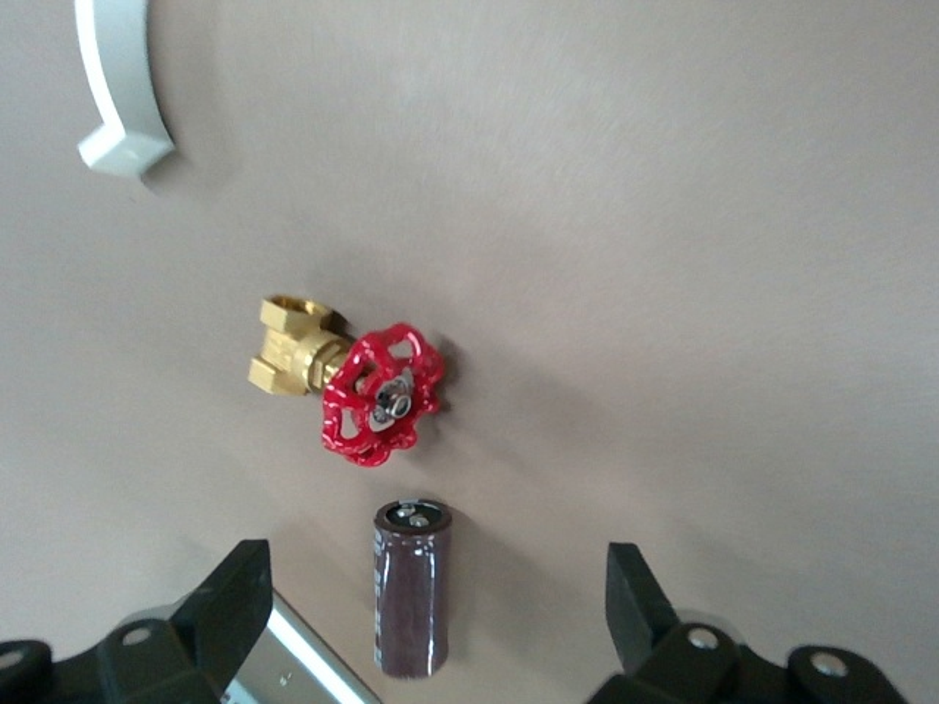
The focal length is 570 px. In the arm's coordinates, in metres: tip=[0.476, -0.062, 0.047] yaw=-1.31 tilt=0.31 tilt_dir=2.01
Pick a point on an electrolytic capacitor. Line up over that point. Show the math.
Electrolytic capacitor: pixel (413, 609)
Where the gripper would land: (493, 497)
Offset right in the picture ≈ -0.026 m
Offset up in the picture ≈ -0.039 m
Picture right, in the arm's axes = (cos(yaw), sin(yaw)) = (cos(-1.31), sin(-1.31)) = (0.258, -0.966)
Picture up, in the arm's axes = (-sin(yaw), cos(yaw)) = (0.966, 0.258)
Move = offset right × picture right + offset up × picture up = -0.026 × (0.258, -0.966) + (-0.039) × (0.966, 0.258) = (-0.044, 0.015) m
Target = tip + move = (0.476, -0.062) + (-0.044, 0.015) = (0.432, -0.047) m
Distance to move = √((-0.044)² + 0.015²) = 0.046 m
Lined up already (within 0.02 m)? 0.046 ≥ 0.02, so no
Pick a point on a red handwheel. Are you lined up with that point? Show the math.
Red handwheel: pixel (358, 386)
Where the gripper would land: (493, 497)
Offset right in the picture ≈ -0.033 m
Offset up in the picture ≈ 0.050 m
Picture right, in the arm's axes = (cos(yaw), sin(yaw)) = (cos(-1.31), sin(-1.31)) = (0.258, -0.966)
Picture up, in the arm's axes = (-sin(yaw), cos(yaw)) = (0.966, 0.258)
Move = offset right × picture right + offset up × picture up = -0.033 × (0.258, -0.966) + 0.050 × (0.966, 0.258) = (0.040, 0.045) m
Target = tip + move = (0.476, -0.062) + (0.040, 0.045) = (0.516, -0.017) m
Distance to move = √(0.040² + 0.045²) = 0.060 m
Lined up (within 0.02 m)? 0.060 ≥ 0.02, so no
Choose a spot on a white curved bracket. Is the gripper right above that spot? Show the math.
White curved bracket: pixel (113, 81)
Where the gripper would land: (493, 497)
Offset right in the picture ≈ -0.144 m
Offset up in the picture ≈ 0.163 m
Picture right, in the arm's axes = (cos(yaw), sin(yaw)) = (cos(-1.31), sin(-1.31)) = (0.258, -0.966)
Picture up, in the arm's axes = (-sin(yaw), cos(yaw)) = (0.966, 0.258)
Move = offset right × picture right + offset up × picture up = -0.144 × (0.258, -0.966) + 0.163 × (0.966, 0.258) = (0.120, 0.181) m
Target = tip + move = (0.476, -0.062) + (0.120, 0.181) = (0.596, 0.119) m
Distance to move = √(0.120² + 0.181²) = 0.217 m
Lined up (within 0.02 m)? 0.217 ≥ 0.02, so no
